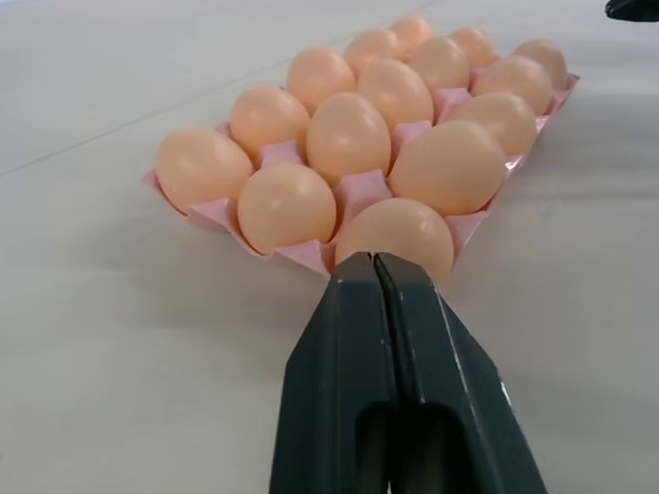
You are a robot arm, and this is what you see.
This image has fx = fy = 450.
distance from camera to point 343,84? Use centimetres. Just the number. 19.8
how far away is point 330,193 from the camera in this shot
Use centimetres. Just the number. 16.4
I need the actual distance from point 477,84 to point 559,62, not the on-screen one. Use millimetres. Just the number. 50
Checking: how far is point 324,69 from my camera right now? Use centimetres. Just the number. 19.4
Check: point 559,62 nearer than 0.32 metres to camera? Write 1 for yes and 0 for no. 1
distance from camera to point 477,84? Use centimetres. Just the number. 20.3
